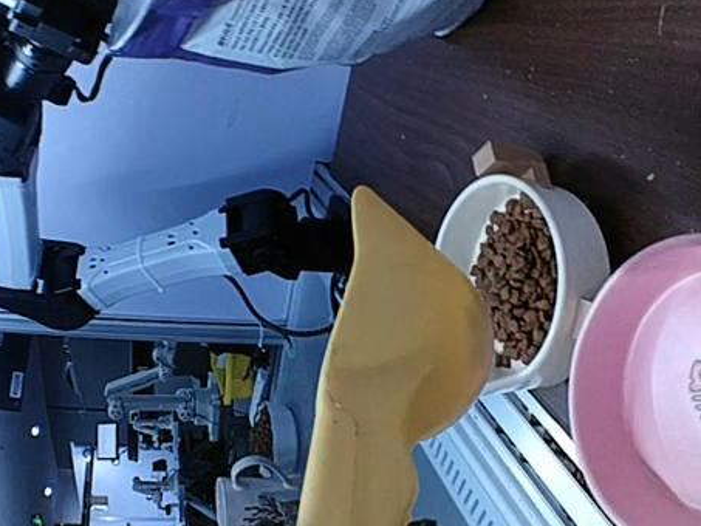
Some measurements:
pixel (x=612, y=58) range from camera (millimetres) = 269
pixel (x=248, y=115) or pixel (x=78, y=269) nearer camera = pixel (x=78, y=269)
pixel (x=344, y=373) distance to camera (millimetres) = 120
